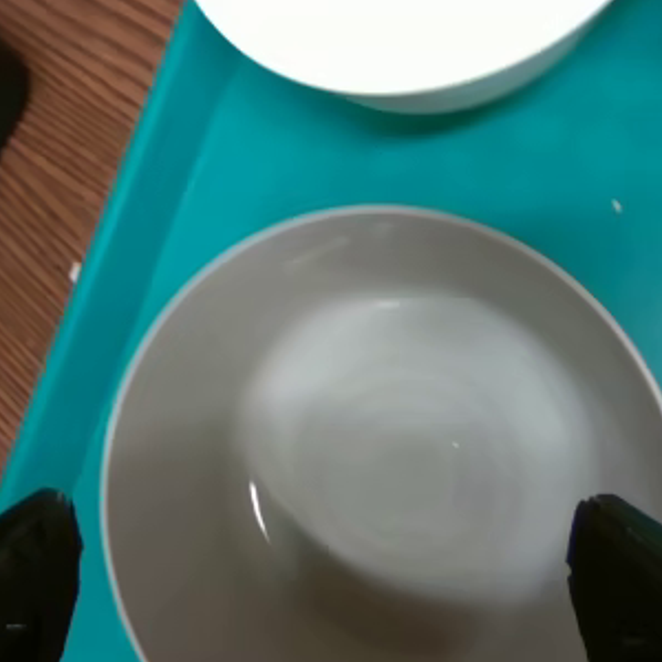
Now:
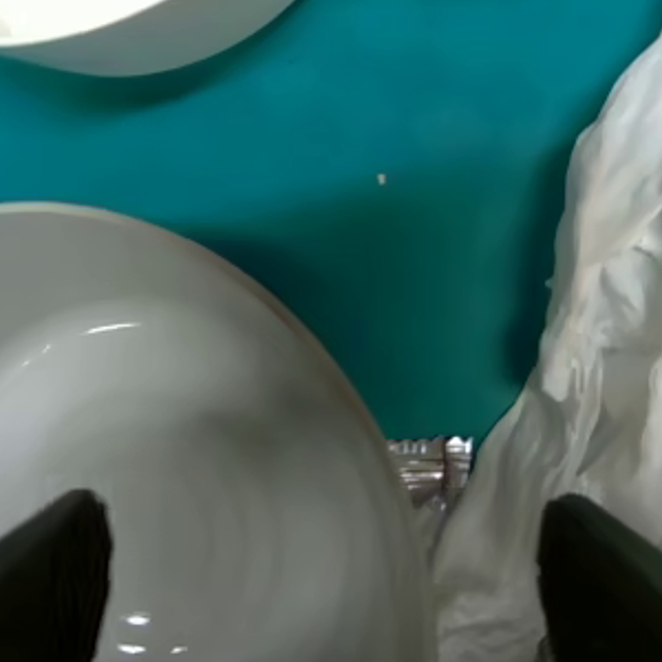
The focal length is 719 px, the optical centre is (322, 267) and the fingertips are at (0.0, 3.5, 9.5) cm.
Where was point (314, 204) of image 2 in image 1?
[559, 221]
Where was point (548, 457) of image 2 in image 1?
out of view
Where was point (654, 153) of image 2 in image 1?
out of view
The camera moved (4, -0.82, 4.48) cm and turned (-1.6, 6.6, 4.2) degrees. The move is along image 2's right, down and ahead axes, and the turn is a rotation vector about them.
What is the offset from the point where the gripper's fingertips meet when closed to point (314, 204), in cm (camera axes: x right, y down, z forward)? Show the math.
Same point in image 1: (559, 221)
Lens distortion: small
With the camera's turn undone = (559, 221) rotated by (1.6, -6.6, -4.2) degrees = (466, 189)
Shift in x = 466 - 314 = 152 px
Pixels from centre = 466 - 322 = 144 px
Depth = (focal length × move right - pixels from centre × move ahead) / shift = (719 × 4 - 144 × 4.48) / 152 = (2876 - 645.12) / 152 = 2230.88 / 152 = 14.7 cm
Right of the camera = (x - centre x) × depth / focal length = (314 - 322) × 14.7 / 719 = -0.2 cm
Down from the camera = (y - centre y) × depth / focal length = (204 - 267) × 14.7 / 719 = -1.3 cm
From the fingertips = (right, down, depth) - fingertips = (-0.2, -1.3, 14.7) - (0.0, 3.5, 9.5) = (-0.2, -4.8, 5.2) cm
Between the fingers? no
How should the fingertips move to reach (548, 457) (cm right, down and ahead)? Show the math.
Same point in image 1: out of view, so can't triangulate
Depth by eye ≈ 12.1 cm
Right of the camera = (x - centre x) × depth / focal length = (548 - 322) × 12.1 / 719 = 3.8 cm
Down from the camera = (y - centre y) × depth / focal length = (457 - 267) × 12.1 / 719 = 3.2 cm
From the fingertips = (right, down, depth) - fingertips = (3.8, 3.2, 12.1) - (0.0, 3.5, 9.5) = (3.8, -0.3, 2.6) cm
Between the fingers? no
